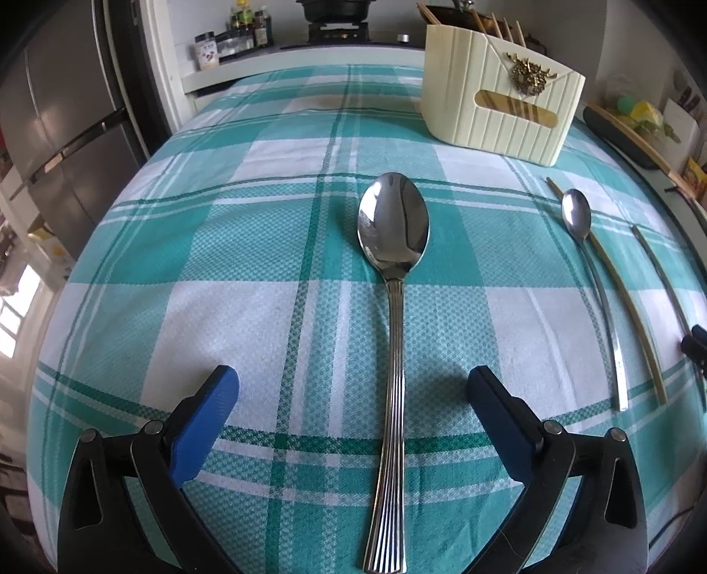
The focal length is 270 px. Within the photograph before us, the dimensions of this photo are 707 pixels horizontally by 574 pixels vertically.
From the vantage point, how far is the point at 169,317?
0.128 m

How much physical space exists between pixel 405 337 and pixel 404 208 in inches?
2.85

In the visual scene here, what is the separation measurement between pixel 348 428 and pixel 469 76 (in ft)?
0.908

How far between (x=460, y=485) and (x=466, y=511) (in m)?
0.014

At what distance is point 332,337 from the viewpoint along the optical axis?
12.3 centimetres

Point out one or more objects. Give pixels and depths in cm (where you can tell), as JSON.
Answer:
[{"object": "large steel spoon", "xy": [393, 309], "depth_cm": 12.8}, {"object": "fridge", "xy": [58, 133]}]

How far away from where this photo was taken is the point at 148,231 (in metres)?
0.170

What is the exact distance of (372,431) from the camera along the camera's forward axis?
0.325 ft

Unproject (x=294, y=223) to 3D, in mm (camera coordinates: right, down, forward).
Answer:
(-35, -43, 165)

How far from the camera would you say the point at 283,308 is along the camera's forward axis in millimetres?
131

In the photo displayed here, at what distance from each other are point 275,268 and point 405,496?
12.8cm

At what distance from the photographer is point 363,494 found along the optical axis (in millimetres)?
84

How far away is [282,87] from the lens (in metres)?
0.384

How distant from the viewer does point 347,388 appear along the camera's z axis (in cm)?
10.9

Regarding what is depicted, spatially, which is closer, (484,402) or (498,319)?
(484,402)

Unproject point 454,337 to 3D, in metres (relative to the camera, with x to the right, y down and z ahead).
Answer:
(0.049, 0.021, 0.122)

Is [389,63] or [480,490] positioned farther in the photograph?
[389,63]

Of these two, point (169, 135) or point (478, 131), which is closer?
point (478, 131)
